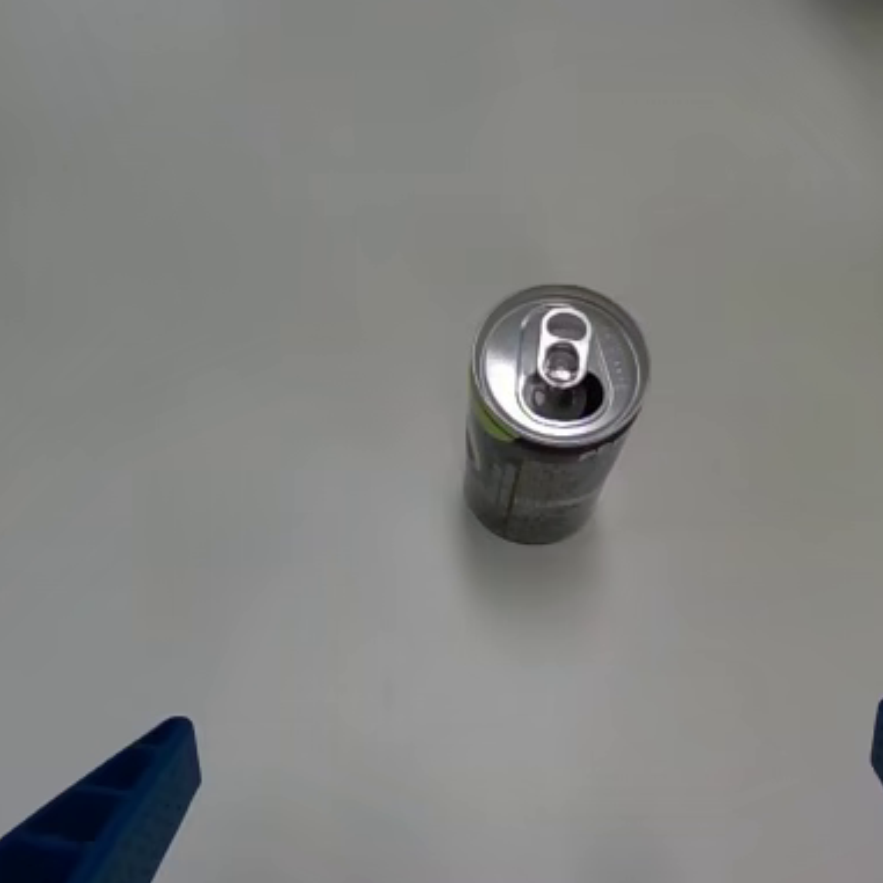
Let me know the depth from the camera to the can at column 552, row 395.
approx. 25.7 centimetres

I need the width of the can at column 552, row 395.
approx. 4.9 centimetres

